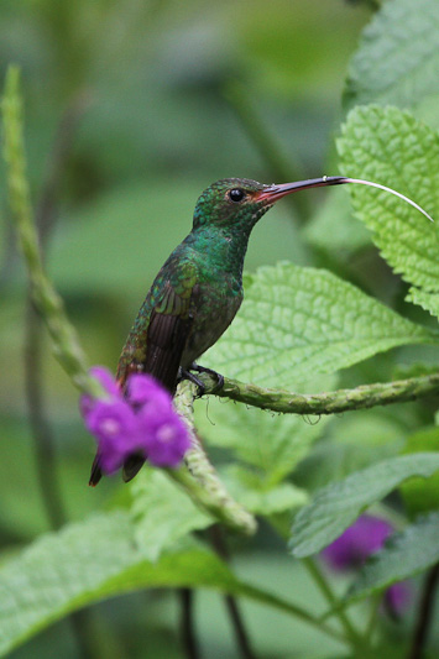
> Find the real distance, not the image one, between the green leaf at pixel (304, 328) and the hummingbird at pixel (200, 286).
around 6.0 cm
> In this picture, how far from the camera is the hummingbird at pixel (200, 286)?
around 33.3 cm
